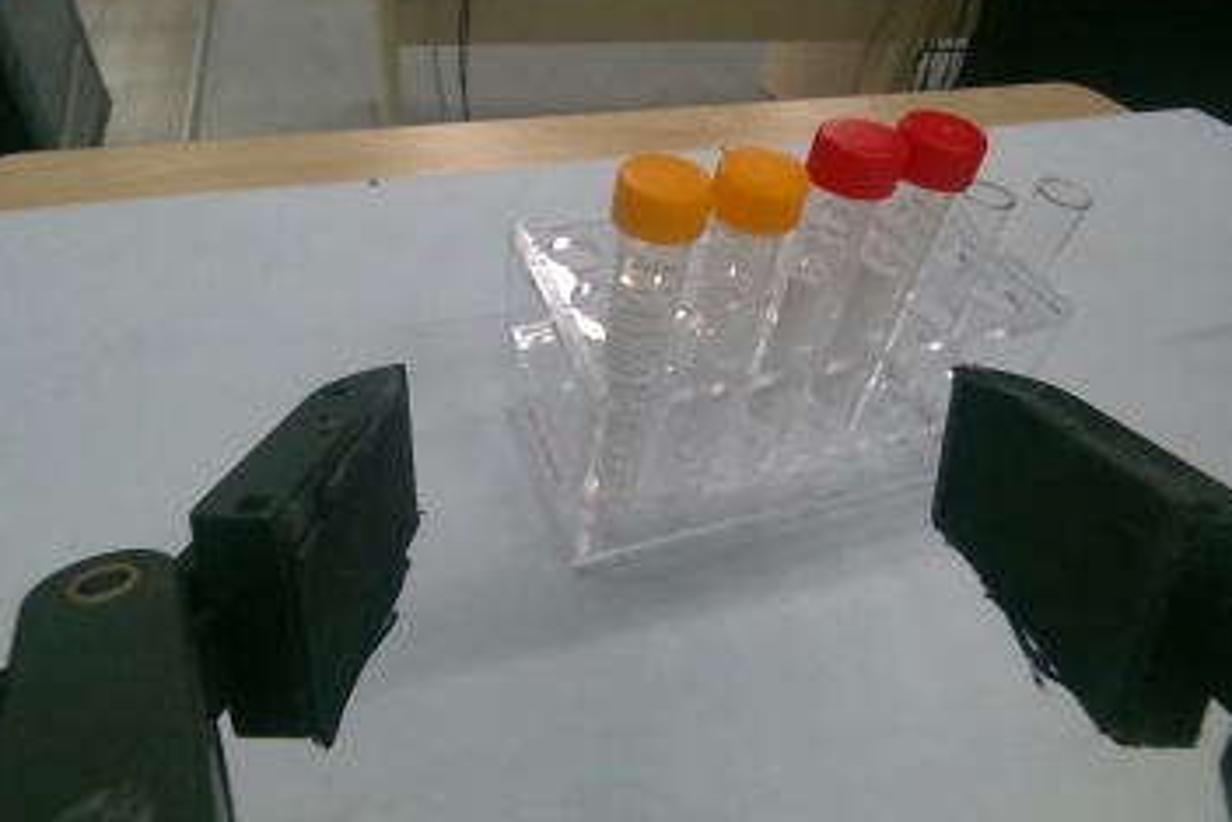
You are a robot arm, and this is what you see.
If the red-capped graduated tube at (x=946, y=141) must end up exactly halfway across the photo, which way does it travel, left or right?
left
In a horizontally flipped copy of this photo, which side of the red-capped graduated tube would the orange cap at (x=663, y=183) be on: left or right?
right
